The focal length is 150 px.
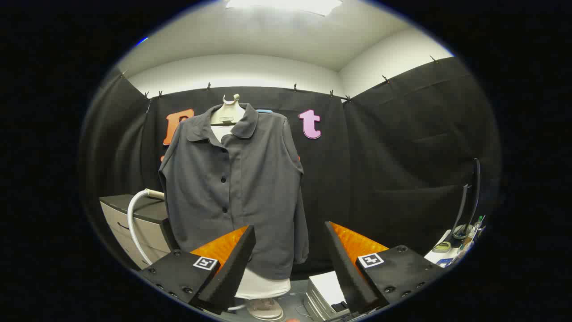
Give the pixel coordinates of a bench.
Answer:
[440, 256]

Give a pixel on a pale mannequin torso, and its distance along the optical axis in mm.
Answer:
(227, 117), 435 mm

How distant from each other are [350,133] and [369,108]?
1.044ft

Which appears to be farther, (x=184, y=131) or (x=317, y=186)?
(x=317, y=186)

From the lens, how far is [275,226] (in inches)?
15.01

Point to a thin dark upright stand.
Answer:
(477, 182)

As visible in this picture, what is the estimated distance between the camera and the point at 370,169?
103.0cm

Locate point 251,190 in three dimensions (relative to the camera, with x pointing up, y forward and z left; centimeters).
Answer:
(-7.5, 39.6, 10.6)

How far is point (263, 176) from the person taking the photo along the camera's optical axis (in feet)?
1.348

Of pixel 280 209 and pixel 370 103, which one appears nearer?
pixel 280 209

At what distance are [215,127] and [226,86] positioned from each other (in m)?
0.964

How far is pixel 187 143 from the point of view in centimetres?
37.2

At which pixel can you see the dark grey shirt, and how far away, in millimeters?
(234,192), 380 millimeters

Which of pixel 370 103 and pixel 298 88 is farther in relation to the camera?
pixel 298 88

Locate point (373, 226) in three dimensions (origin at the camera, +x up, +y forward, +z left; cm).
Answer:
(-54.4, 94.5, -66.9)

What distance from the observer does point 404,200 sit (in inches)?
30.59

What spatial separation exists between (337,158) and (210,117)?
0.975 m

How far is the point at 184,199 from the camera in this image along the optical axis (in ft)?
1.113

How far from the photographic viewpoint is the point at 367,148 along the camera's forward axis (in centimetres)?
105.4

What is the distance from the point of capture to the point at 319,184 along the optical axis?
1.099m

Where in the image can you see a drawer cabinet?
(137,222)

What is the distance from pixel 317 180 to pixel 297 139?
38.8 cm
